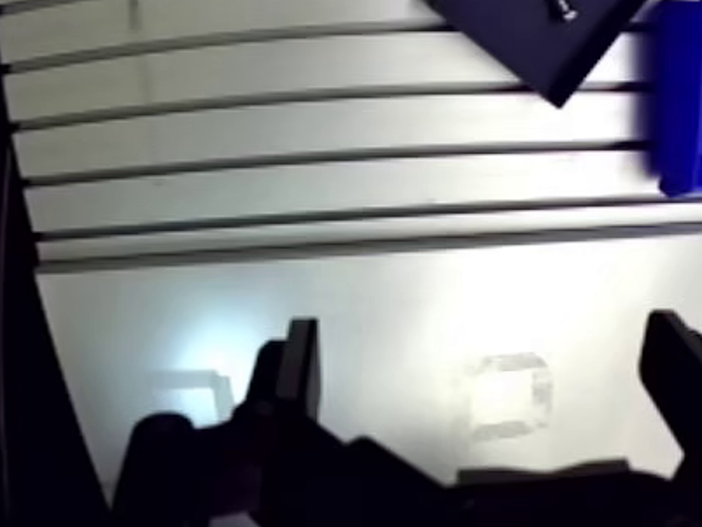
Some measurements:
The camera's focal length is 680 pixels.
* **sensor-to-dark tray seen at (503,7) distance:** 47.3 centimetres.
* **more distant: the spot at (6,28) or the spot at (617,307):** The spot at (617,307).
* **sensor-to-blue bin seen at (674,91) distance:** 47.7 centimetres.
* **measured depth of the spot at (380,107):** 51.1 centimetres.
* **line length the blue bin seen at (674,91) to the dark tray seen at (503,7):** 15.3 centimetres.
* **the spot at (436,415) rearward offset from the spot at (305,172):** 8.7 centimetres.
